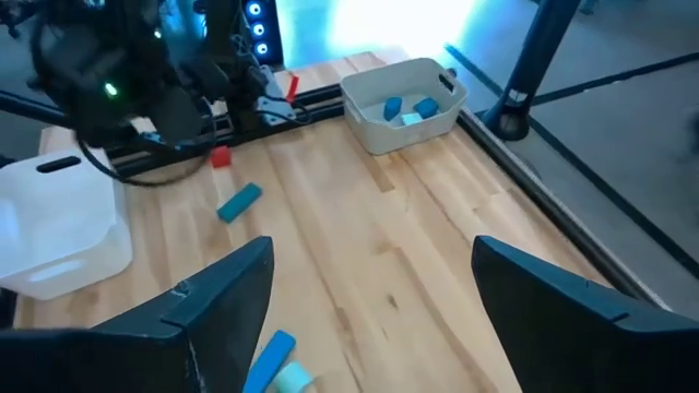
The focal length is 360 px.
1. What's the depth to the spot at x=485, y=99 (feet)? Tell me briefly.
About 6.8 ft from the camera.
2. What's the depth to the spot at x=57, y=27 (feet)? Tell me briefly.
About 1.0 ft from the camera.
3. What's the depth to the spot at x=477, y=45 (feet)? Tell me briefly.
About 8.0 ft from the camera.
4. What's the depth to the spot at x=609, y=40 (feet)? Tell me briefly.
About 8.2 ft from the camera.
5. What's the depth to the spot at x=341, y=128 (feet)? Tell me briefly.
About 2.2 ft from the camera.
